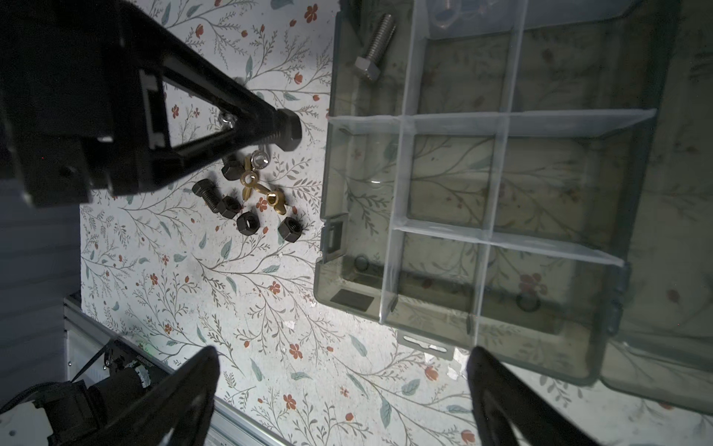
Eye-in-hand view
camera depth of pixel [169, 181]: 11.2 cm
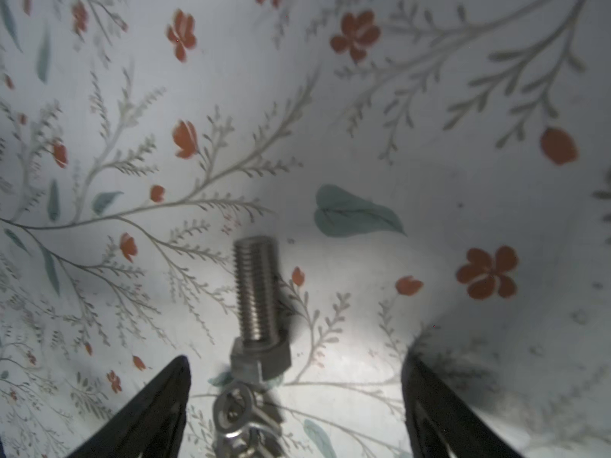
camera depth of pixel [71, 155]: 15.1 cm
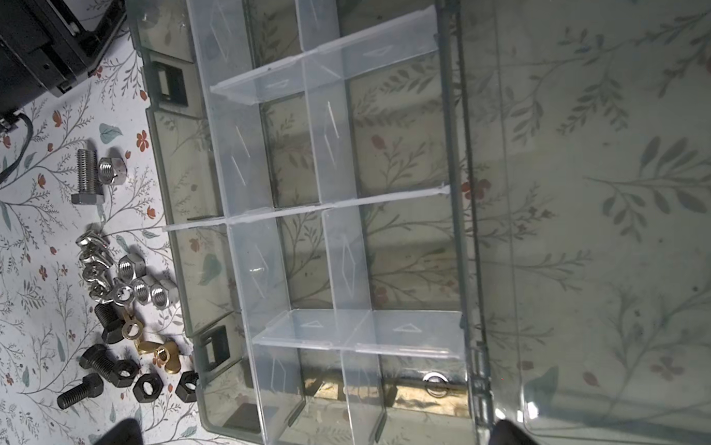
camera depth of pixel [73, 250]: 35.4 cm
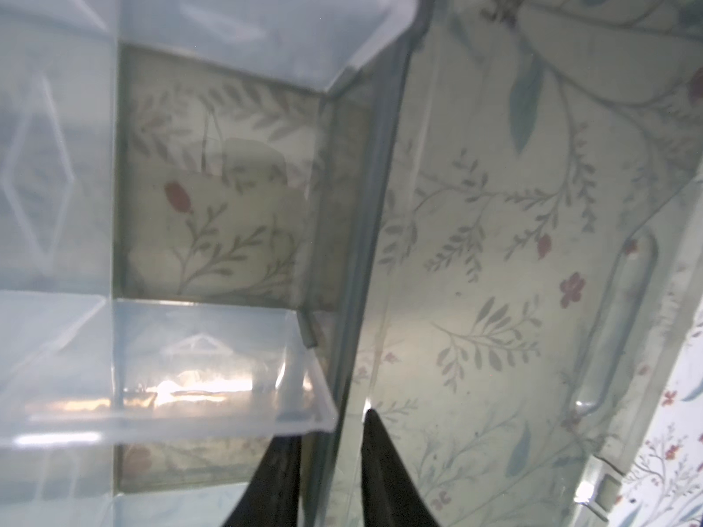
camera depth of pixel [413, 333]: 13.4 cm
